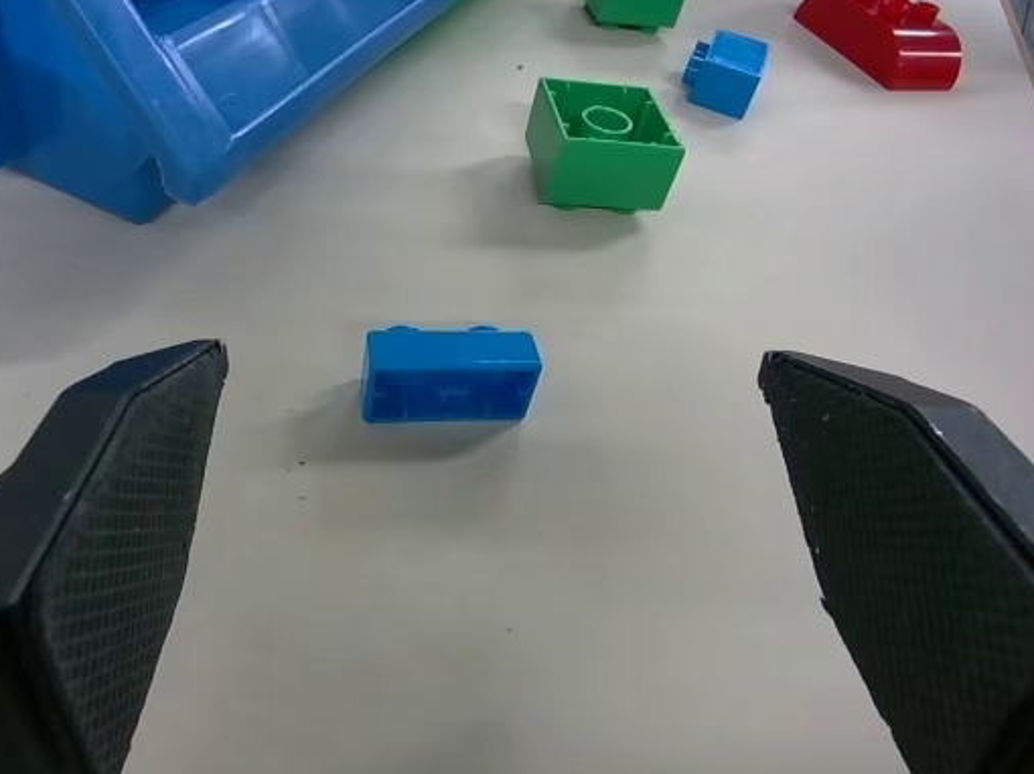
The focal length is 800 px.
Measuring horizontal pixel position from the image's left edge, is the small blue block located at (x=424, y=375) nearer to that edge than the green block located at (x=605, y=146)? -> Yes
Pushing a blind up over this picture from the bottom, which disappears first: the green block located at (x=605, y=146) or the small blue block located at (x=424, y=375)? -> The small blue block
A helper must lay a rope straight from the camera to one object. Which requires the shortest rope, the red block located at (x=889, y=35) or the green block located at (x=605, y=146)? -> The green block
If x-coordinates increased from the right edge toward the left edge, would the green block located at (x=605, y=146) have a higher x-coordinate than the small blue block located at (x=424, y=375)? -> No
Scrolling through this picture from its upper end, which of the green block located at (x=605, y=146) or the small blue block located at (x=424, y=375) do you come across first? -> The green block
